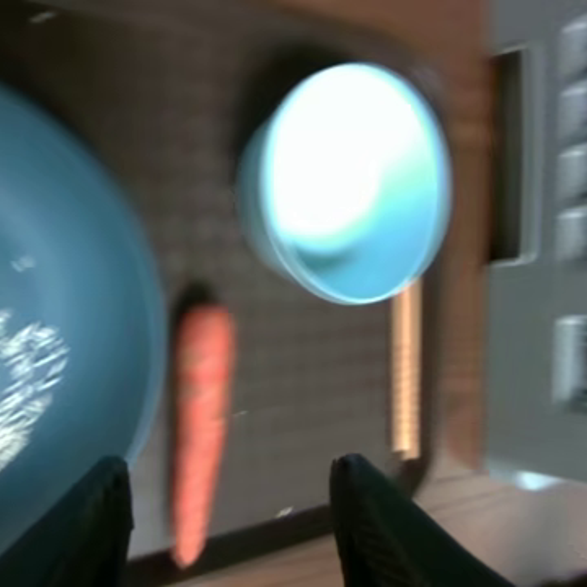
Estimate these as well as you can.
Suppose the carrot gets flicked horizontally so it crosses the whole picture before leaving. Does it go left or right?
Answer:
Right.
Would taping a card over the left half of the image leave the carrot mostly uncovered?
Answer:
No.
